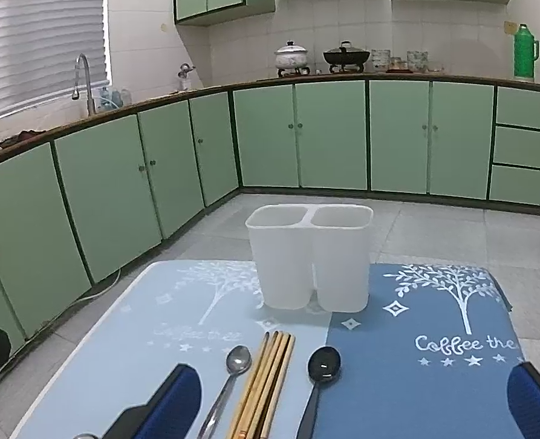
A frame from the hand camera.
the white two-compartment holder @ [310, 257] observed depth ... 45 cm
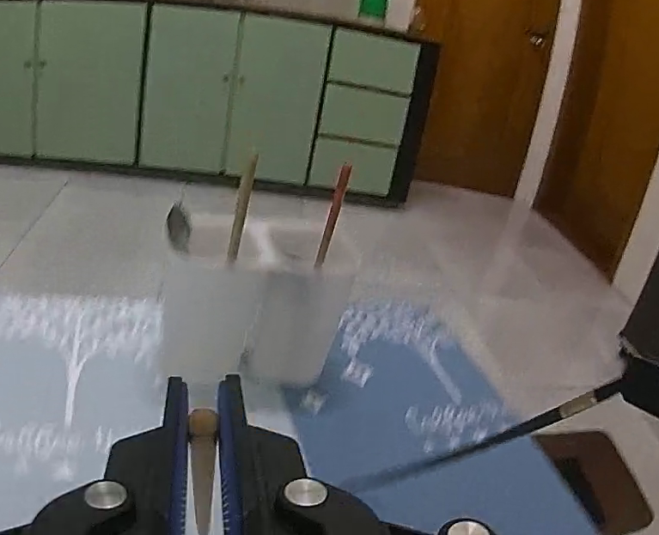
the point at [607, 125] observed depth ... 253 cm
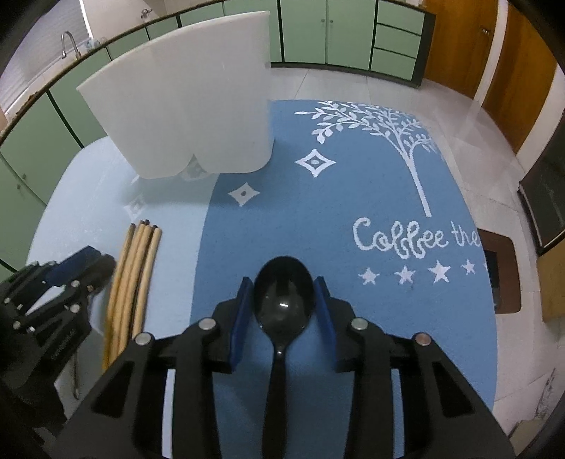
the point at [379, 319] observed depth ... 11 cm
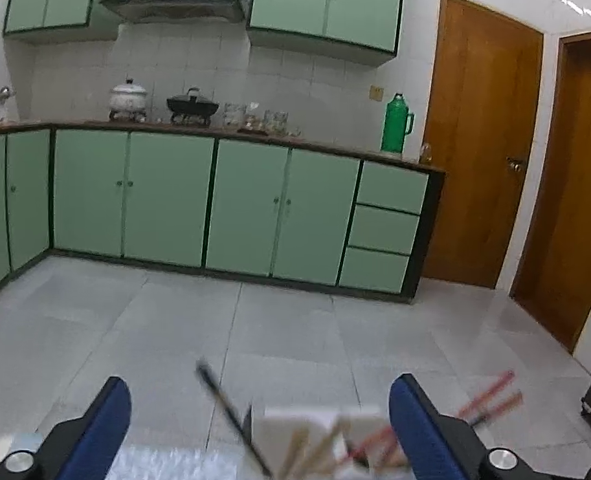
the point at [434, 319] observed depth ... 212 cm
